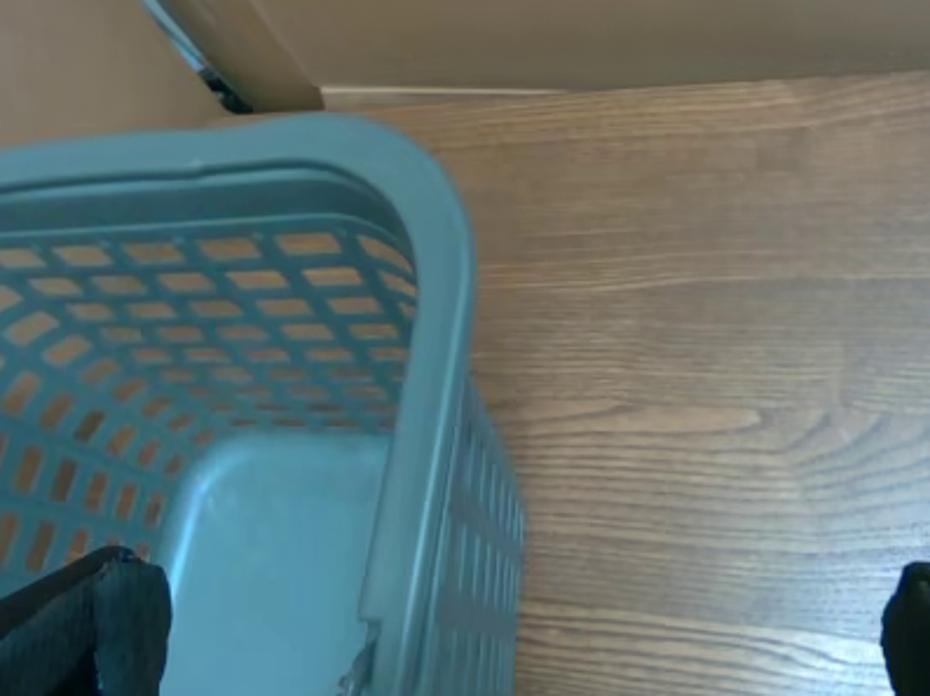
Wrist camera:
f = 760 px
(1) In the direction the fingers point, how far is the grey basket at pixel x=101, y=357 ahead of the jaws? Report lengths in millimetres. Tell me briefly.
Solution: Around 281 mm to go.
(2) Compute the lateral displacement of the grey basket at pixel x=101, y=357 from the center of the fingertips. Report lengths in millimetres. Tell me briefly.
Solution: Something like 220 mm left.
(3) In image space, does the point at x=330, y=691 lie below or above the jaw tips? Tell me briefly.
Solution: In the camera image, the point at x=330, y=691 is below the jaw tips.
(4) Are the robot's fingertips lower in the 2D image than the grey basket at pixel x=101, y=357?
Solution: Yes.
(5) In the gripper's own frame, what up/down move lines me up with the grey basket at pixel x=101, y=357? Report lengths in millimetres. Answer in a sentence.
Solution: You'd move 119 mm down.
